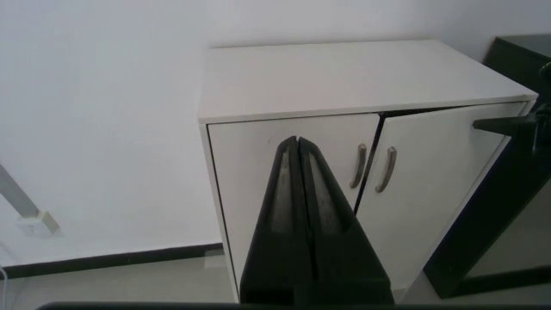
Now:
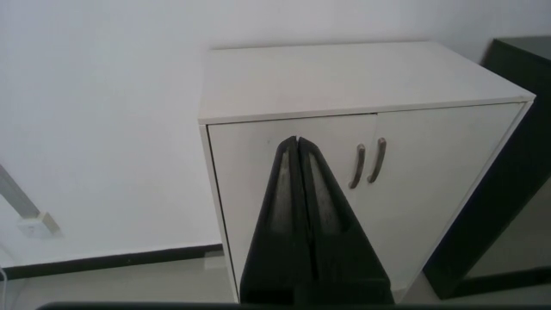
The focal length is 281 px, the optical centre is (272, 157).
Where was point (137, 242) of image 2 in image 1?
[137, 241]
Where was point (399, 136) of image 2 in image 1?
[401, 135]
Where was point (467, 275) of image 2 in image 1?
[468, 275]
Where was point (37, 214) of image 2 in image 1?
[37, 214]
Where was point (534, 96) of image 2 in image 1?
[536, 94]
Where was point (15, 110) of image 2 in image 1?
[14, 109]
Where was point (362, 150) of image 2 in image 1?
[363, 149]
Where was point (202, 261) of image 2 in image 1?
[203, 260]
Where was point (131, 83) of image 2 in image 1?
[131, 82]
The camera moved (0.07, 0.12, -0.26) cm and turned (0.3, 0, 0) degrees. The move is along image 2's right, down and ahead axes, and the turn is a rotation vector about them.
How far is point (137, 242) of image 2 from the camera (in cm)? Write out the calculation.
Match in image 1: (137, 241)
Lens distortion: small
Corrected for the turn = (137, 241) rotated by (-0.3, 0, 0) degrees = (137, 243)
Shift in y = 243 - 242 = 1 px, too small to triangulate
Estimated depth ≈ 91.7 cm
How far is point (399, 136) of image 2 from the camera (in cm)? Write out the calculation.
Match in image 1: (401, 135)
Lens distortion: small
Corrected for the turn = (401, 135) rotated by (-0.3, 0, 0) degrees = (401, 136)
Shift in x = 401 - 399 = 2 px, too small to triangulate
Estimated depth ≈ 42.5 cm
